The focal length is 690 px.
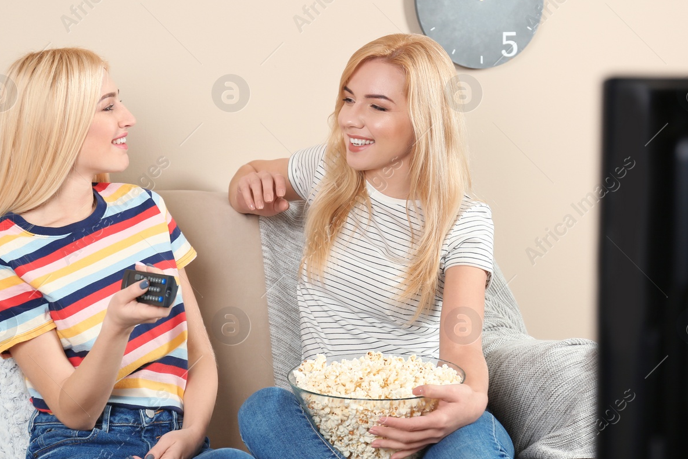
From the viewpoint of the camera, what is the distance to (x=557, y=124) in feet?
7.11

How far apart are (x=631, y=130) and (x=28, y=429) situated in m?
1.20

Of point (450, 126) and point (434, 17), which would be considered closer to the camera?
point (450, 126)

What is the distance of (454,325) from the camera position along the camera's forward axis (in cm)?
131

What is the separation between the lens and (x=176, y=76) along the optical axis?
5.84ft

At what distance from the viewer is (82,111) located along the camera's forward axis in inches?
48.5

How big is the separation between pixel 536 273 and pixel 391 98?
3.31 ft

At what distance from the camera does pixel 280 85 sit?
1888 millimetres

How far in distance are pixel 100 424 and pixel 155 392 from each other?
10 cm

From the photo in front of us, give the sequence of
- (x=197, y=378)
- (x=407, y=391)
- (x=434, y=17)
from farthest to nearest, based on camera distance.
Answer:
(x=434, y=17) > (x=197, y=378) > (x=407, y=391)

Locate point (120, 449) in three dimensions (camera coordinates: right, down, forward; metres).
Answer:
(-0.37, 0.36, 1.15)

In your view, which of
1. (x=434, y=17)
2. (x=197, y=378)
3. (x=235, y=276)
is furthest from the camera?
(x=434, y=17)

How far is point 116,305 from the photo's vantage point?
1.01m

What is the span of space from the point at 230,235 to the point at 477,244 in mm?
558

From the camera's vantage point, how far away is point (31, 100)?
1.21 meters

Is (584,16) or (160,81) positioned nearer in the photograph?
(160,81)

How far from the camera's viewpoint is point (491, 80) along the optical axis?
208 centimetres

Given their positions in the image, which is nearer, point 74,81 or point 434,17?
point 74,81

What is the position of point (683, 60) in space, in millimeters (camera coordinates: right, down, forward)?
(1083, -539, 2191)

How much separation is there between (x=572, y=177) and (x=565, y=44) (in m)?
0.42

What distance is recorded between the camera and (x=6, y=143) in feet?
3.98

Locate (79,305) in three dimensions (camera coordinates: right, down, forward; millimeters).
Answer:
(-450, 129, 1185)

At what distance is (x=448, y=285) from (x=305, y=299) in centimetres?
34
